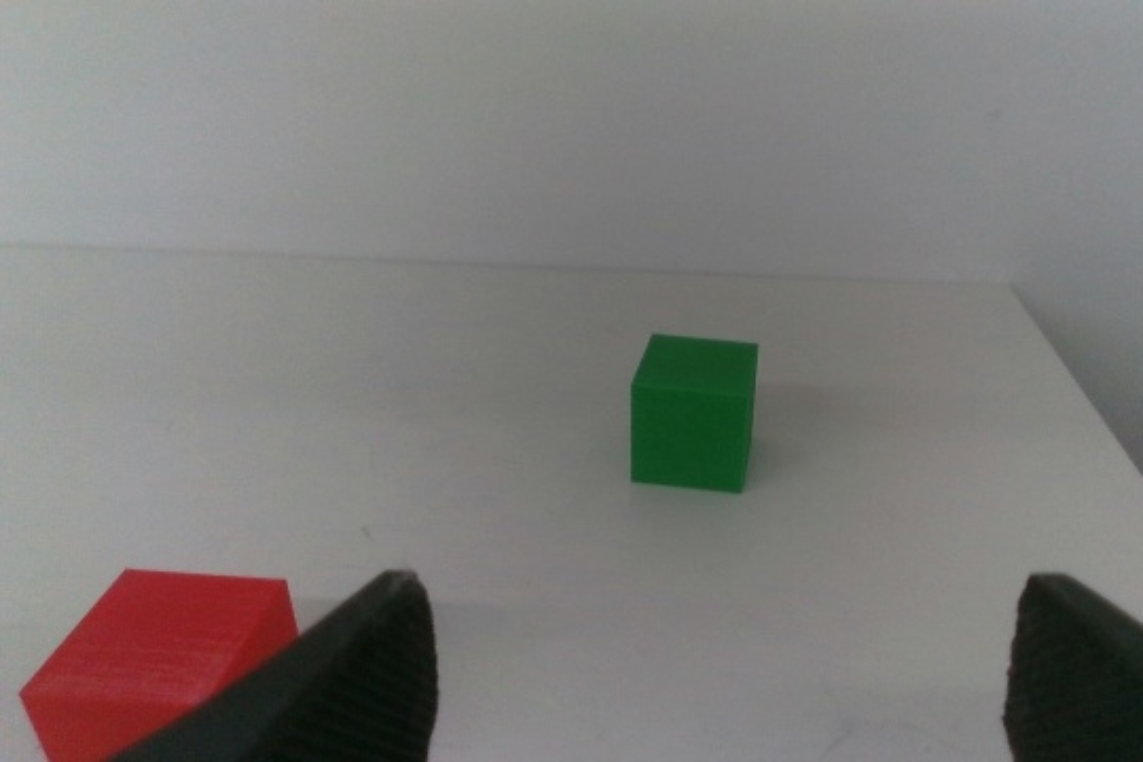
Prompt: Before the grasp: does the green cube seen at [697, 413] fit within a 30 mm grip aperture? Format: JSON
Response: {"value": false}

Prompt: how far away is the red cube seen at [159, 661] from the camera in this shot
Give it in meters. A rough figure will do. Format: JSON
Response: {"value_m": 0.27}

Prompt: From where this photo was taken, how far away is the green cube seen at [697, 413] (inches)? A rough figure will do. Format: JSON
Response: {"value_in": 16}

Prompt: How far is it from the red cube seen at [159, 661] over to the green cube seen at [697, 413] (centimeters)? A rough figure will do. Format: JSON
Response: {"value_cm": 22}

